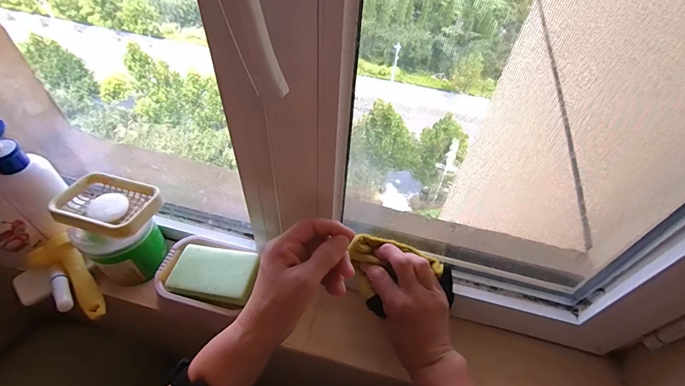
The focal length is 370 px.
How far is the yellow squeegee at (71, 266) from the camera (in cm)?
49.3
